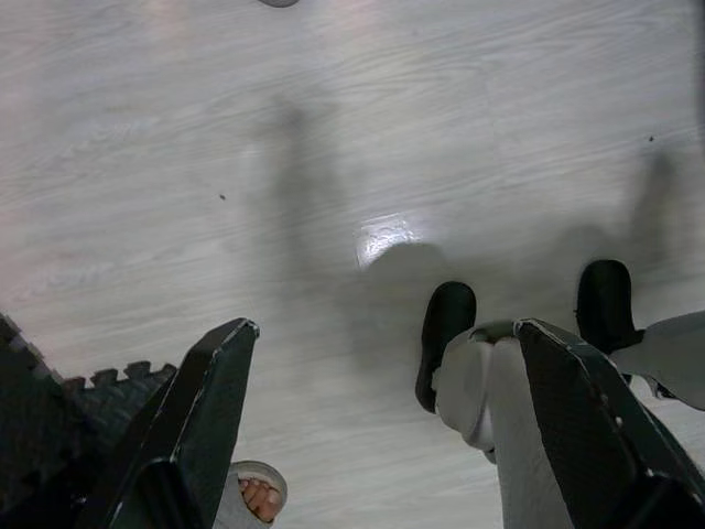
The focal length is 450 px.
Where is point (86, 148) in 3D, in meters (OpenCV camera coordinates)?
(-0.401, -0.167, 0.662)

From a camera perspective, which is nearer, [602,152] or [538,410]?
[538,410]

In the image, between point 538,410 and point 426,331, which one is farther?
point 426,331

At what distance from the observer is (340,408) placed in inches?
27.65

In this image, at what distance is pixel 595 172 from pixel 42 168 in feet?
2.67

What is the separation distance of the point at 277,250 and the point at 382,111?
10.07 inches

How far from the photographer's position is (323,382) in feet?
2.29

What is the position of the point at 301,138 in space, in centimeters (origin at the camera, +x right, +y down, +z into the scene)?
(-8.0, -17.9, 65.4)

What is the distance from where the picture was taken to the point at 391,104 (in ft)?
2.11

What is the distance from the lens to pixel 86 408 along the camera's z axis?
69.3cm

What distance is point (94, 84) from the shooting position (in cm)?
63.0

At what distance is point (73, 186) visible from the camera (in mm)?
672

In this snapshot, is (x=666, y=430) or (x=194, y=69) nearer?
(x=666, y=430)

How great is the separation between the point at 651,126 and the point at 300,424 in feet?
2.23

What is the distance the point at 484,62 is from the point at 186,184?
46.2 cm

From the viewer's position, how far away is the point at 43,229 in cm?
67.9

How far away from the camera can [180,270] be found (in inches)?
26.91

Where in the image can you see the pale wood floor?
(331, 131)
